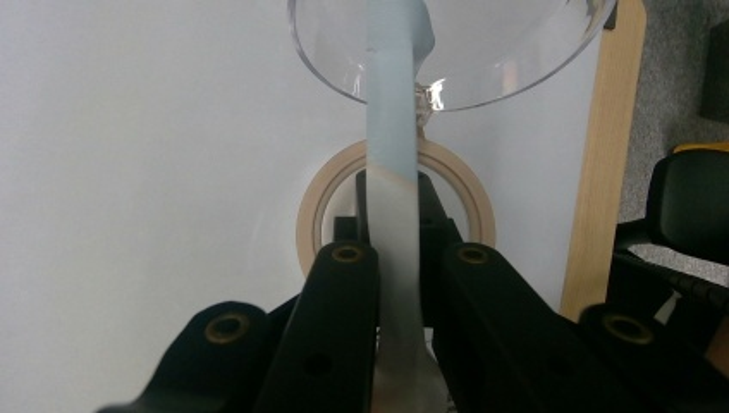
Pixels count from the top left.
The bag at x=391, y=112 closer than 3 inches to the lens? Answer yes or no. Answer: No
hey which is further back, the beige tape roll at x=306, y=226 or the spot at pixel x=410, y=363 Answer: The beige tape roll at x=306, y=226
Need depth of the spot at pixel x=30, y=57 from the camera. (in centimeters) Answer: 22.7 centimeters
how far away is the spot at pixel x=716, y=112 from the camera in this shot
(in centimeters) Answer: 102.1 centimeters
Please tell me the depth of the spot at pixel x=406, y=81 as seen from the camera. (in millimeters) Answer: 90 millimeters
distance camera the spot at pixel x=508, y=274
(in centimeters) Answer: 7.2 centimeters
